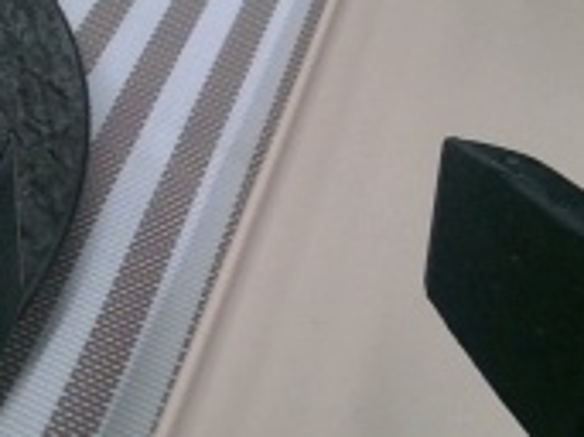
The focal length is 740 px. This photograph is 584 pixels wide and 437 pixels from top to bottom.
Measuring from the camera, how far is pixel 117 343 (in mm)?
183

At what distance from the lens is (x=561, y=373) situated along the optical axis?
0.277 ft

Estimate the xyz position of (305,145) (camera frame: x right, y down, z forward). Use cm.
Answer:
(0.3, -2.3, 23.0)

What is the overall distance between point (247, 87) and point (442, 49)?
0.249 feet

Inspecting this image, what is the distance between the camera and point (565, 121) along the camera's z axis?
0.273 m

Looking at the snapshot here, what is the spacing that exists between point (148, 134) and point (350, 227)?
6.5 centimetres

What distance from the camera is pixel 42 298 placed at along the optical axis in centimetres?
18.2

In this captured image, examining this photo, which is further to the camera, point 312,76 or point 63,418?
point 312,76

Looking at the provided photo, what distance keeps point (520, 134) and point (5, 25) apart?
0.170 meters

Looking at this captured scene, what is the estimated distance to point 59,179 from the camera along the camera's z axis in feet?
0.579

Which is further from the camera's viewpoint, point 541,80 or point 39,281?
point 541,80

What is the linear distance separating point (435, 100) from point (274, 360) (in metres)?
0.114

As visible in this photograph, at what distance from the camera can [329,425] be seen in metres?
0.187

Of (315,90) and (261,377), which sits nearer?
(261,377)

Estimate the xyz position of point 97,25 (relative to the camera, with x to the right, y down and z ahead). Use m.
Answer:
(-0.064, -0.064, 0.236)

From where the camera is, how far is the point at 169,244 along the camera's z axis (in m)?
0.202

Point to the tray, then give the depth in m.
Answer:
[380,114], 0.248 m

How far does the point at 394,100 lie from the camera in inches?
9.97
